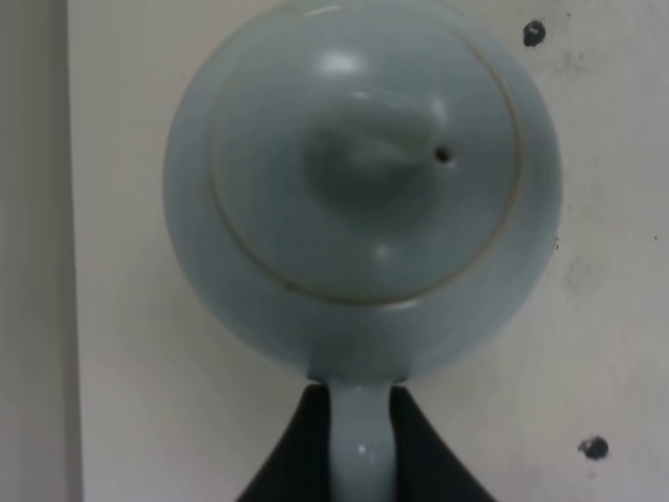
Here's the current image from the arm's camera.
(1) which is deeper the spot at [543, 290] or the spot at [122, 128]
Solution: spot at [122, 128]
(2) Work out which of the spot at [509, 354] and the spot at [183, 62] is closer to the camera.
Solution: spot at [509, 354]
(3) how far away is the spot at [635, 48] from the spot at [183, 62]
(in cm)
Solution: 21.5
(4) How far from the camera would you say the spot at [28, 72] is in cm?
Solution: 39.0
